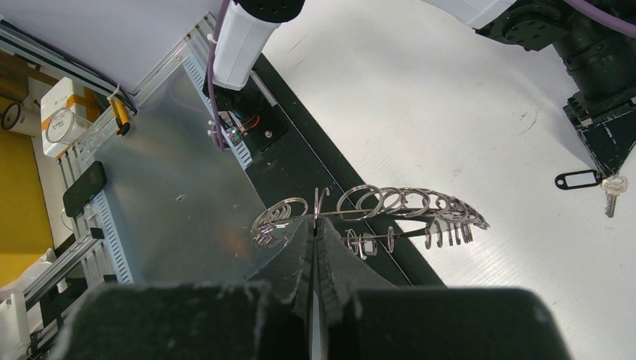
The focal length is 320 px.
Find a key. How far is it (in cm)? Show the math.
Pixel: (615, 184)
Edges: (614, 176), (614, 210)
Span in the image = 210 - 176 = 34 px
True span: about 4.1 cm
Depth = focal length * true span / span in the image = 320 * 4.1 / 34 = 38.6 cm
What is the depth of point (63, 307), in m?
0.730
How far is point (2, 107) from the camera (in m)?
2.233
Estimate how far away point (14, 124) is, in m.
2.249
